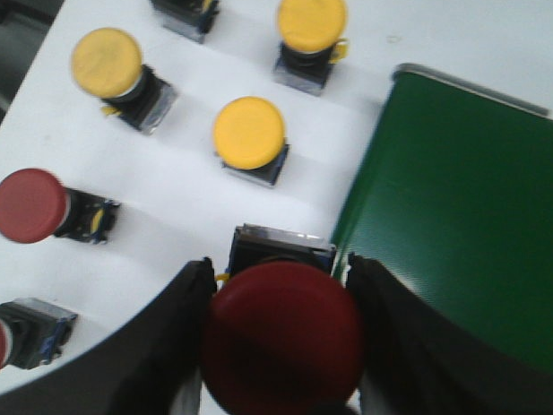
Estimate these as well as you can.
[request] How far back from the lens is pixel 193,320?
[1] 20.3 centimetres [2] 10.1 centimetres [3] 2.5 centimetres [4] 5.1 centimetres
[reply] 2
[request] Compute the depth of pixel 115,263 in camera coordinates.
[1] 15.9 centimetres [2] 29.6 centimetres
[reply] 2
[request] How much more depth does pixel 353,218 have than pixel 322,408?
[1] 15.5 centimetres [2] 9.0 centimetres
[reply] 1
[request] which is nearer, pixel 489,302 or pixel 80,290
[1] pixel 489,302 [2] pixel 80,290
[reply] 1
[request] please estimate depth for pixel 87,211
[1] 6.8 centimetres [2] 26.1 centimetres [3] 13.3 centimetres [4] 51.2 centimetres
[reply] 2
[request] Please determine how far apart pixel 489,302 and pixel 115,263 are.
[1] 22.6 centimetres [2] 39.6 centimetres
[reply] 1
